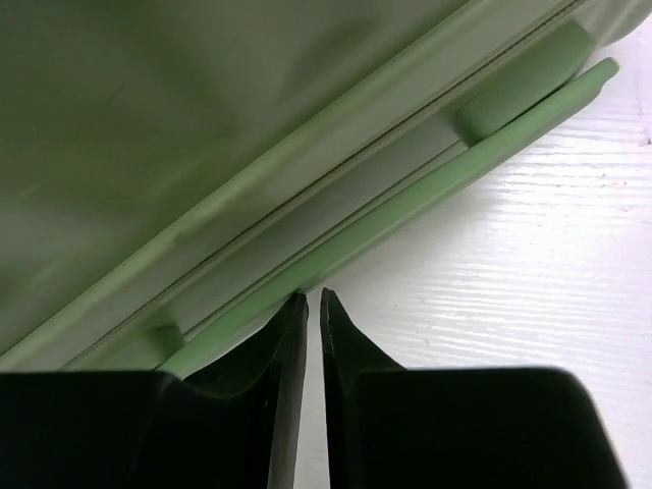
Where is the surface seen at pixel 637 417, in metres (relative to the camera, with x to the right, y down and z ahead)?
(0.148, 0.082, 0.191)

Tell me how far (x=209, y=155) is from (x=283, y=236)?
0.048 metres

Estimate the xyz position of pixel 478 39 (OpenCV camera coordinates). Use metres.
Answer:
(0.037, -0.052, 0.099)

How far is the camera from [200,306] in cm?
15.0

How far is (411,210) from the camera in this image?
13.5 cm

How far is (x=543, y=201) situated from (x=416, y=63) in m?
0.145

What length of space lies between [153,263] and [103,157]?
0.039 m

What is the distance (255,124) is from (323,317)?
2.22 inches

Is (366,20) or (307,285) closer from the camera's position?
(366,20)

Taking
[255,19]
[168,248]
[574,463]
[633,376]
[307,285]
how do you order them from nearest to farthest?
1. [574,463]
2. [255,19]
3. [168,248]
4. [307,285]
5. [633,376]

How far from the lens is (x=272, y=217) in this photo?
12.3 cm

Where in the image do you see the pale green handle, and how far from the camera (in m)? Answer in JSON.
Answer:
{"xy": [428, 204], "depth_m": 0.135}

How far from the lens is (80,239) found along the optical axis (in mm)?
98

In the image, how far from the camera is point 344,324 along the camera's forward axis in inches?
4.26

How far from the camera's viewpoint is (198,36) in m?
0.069

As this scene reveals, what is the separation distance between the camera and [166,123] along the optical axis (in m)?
0.081

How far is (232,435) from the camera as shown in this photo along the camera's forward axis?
47 mm

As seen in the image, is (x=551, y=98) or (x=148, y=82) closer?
(x=148, y=82)
